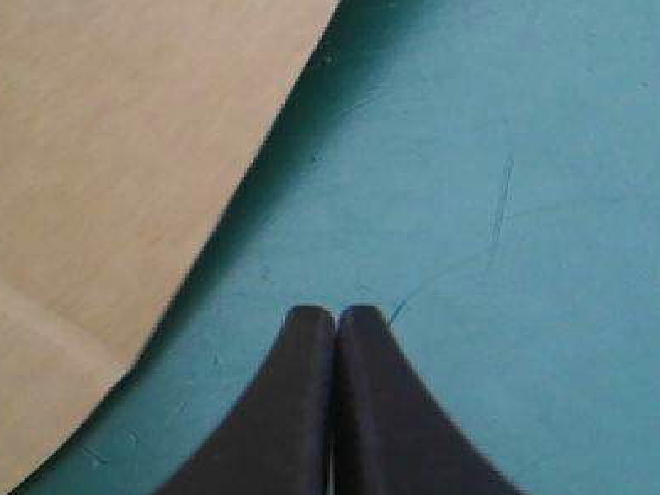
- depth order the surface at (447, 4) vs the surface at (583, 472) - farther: The surface at (447, 4)
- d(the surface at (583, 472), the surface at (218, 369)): 92 mm
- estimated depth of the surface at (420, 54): 240 mm
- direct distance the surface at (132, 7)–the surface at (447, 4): 93 mm
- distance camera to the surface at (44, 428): 217 mm
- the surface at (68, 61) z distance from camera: 237 mm
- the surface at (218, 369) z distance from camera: 219 mm
